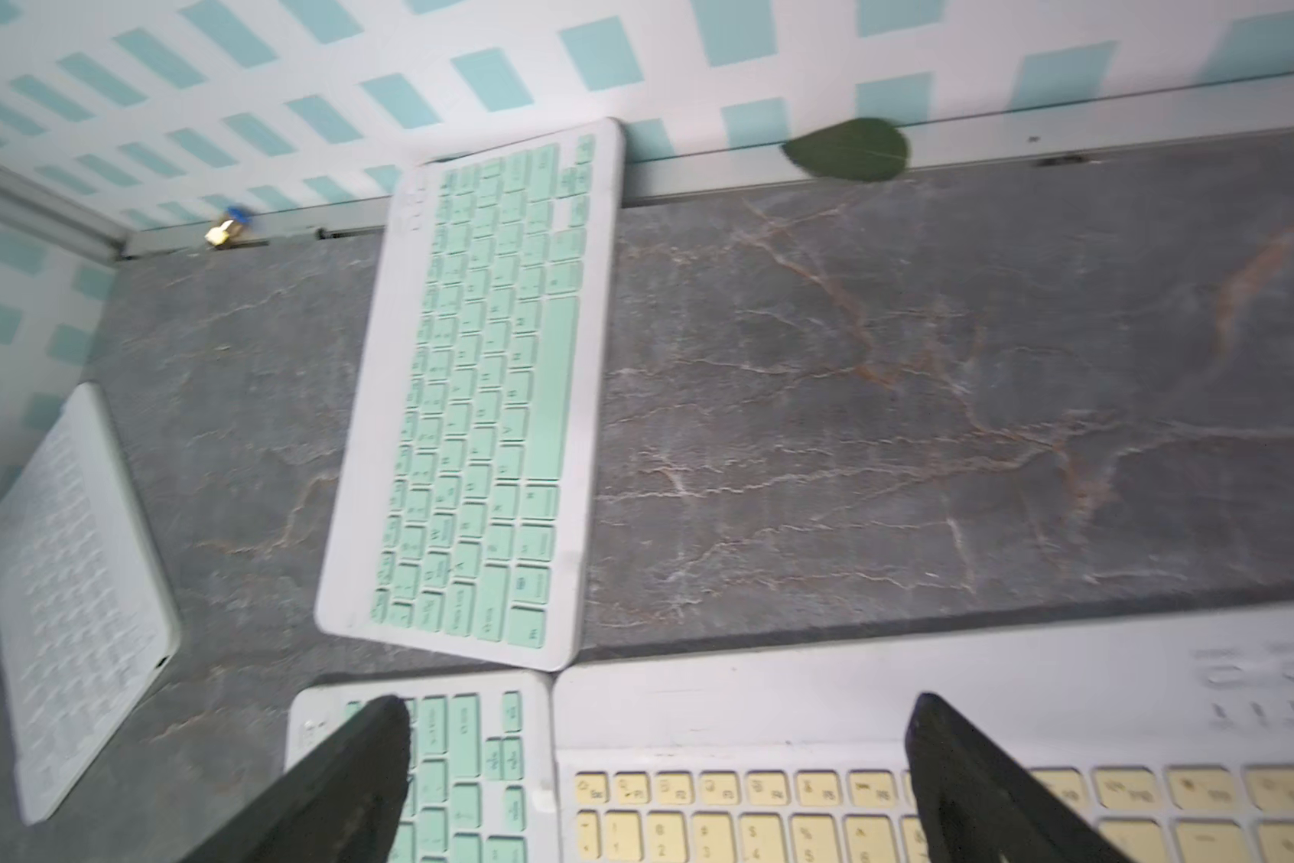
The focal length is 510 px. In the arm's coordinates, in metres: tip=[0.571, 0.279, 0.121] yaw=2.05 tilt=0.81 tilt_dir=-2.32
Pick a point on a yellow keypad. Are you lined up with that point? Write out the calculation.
Yellow keypad: pixel (1202, 789)
Spot straight below the gripper: (754, 676)
Offset right in the image ≈ 0.122 m
Offset up in the image ≈ -0.022 m
Image right, in the arm's axes = (cos(yaw), sin(yaw)) = (cos(2.05), sin(2.05)) = (-0.461, 0.887)
Image up, in the arm's axes = (-sin(yaw), cos(yaw)) = (-0.887, -0.461)
Move = offset right · image right + offset up · image up = 0.122 · (-0.461, 0.887) + (-0.022) · (-0.887, -0.461) = (-0.037, 0.118) m
Goal = tip + move = (0.571, 0.279) + (-0.037, 0.118) = (0.534, 0.397) m
Length of the move = √((-0.037)² + 0.118²) = 0.124 m
Lined up (within 0.02 m)? 0.124 ≥ 0.02, so no
